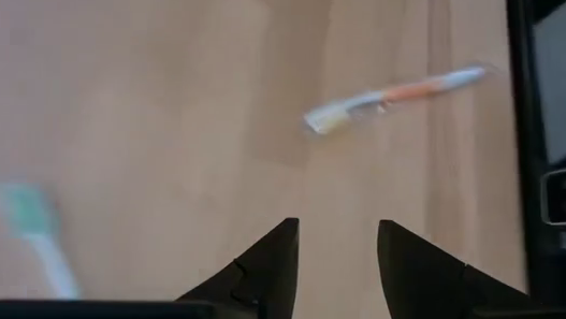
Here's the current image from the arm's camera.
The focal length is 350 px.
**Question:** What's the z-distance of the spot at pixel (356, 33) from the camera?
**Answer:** Seen from the camera, the spot at pixel (356, 33) lies at a depth of 28.6 cm.

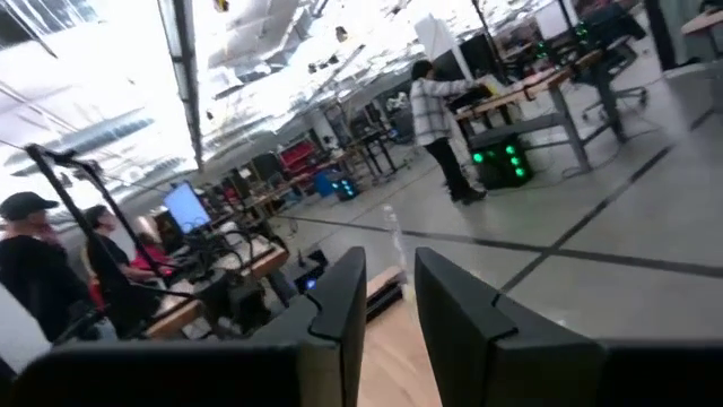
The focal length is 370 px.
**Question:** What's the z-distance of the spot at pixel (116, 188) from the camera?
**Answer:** Seen from the camera, the spot at pixel (116, 188) lies at a depth of 473.1 cm.

